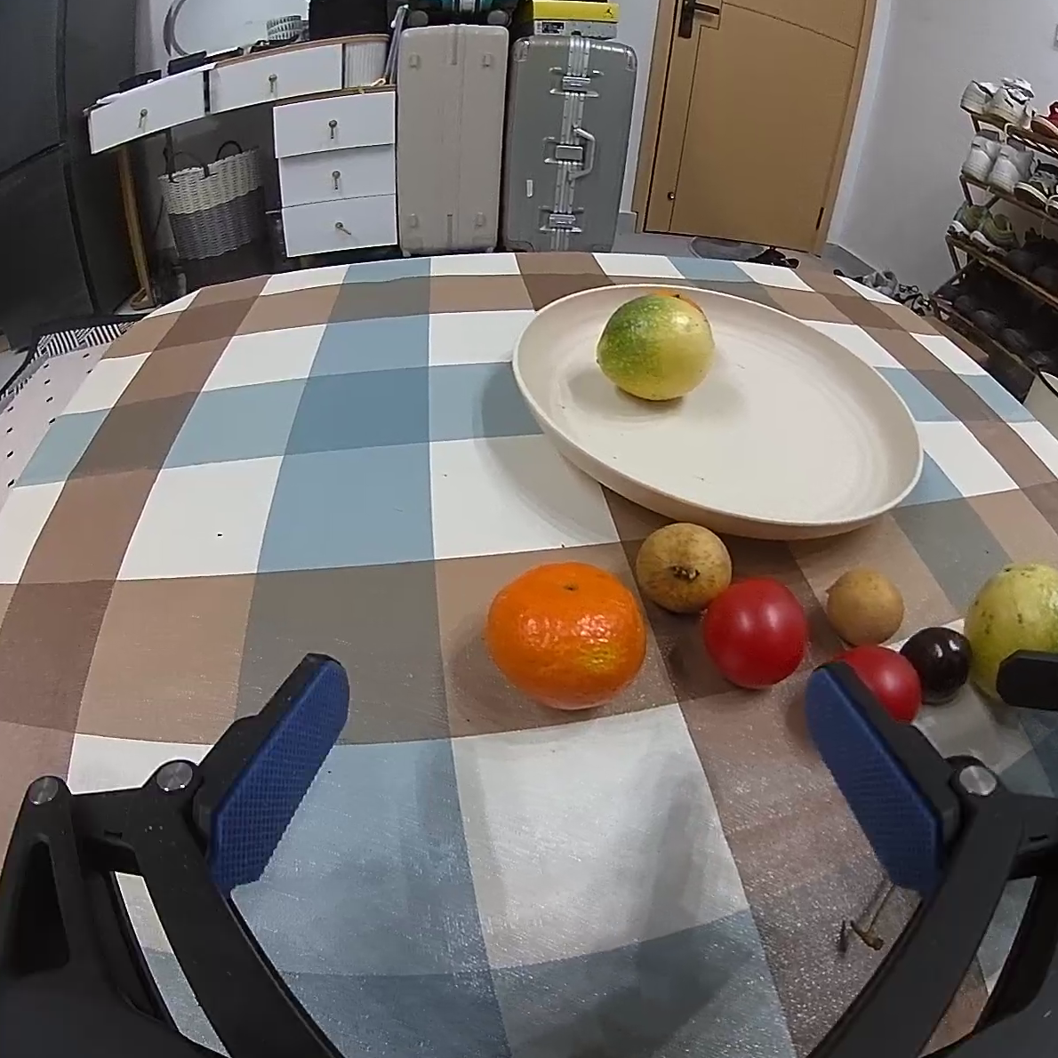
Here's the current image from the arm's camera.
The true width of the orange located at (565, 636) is four centimetres.
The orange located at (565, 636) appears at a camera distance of fifteen centimetres.
